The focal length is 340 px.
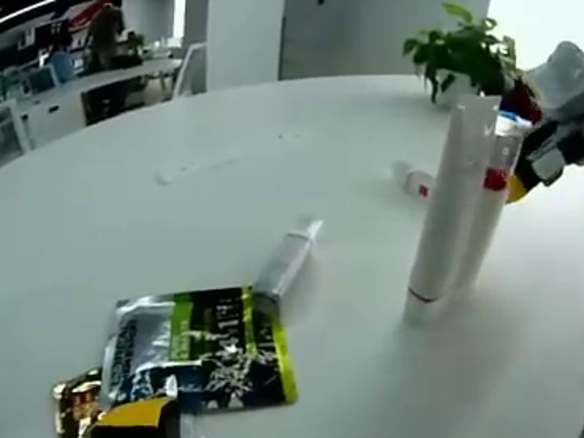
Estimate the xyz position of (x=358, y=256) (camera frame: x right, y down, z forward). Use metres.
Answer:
(0.068, 0.039, 0.337)

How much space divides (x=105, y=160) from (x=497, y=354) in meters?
0.72

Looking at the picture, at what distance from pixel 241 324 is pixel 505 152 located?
0.811 ft

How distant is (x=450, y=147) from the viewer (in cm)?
17.2

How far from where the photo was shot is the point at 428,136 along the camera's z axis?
2.211ft

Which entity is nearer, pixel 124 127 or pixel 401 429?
pixel 401 429

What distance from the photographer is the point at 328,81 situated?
1.20m

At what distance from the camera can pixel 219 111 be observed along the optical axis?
32.86 inches

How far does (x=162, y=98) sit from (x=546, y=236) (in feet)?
11.61

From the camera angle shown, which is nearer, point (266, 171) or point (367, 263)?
point (367, 263)

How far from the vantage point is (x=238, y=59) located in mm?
2685

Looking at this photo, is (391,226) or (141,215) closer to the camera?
(391,226)

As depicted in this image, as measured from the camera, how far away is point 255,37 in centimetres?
266.3

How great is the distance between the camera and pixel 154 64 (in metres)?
2.32

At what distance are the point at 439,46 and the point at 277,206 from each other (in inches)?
30.84

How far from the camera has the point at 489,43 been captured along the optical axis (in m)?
0.77

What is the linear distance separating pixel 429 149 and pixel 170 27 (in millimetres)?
5076

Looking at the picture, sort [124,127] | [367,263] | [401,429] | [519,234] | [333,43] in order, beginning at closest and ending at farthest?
[401,429]
[367,263]
[519,234]
[124,127]
[333,43]

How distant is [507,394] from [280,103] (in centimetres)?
85.0

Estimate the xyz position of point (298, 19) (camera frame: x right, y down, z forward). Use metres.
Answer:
(-0.070, -2.128, 3.163)

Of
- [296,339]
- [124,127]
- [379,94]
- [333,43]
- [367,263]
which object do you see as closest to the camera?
[296,339]

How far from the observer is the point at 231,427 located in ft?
0.63

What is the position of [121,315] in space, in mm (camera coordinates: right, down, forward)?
(-165, 82, 276)
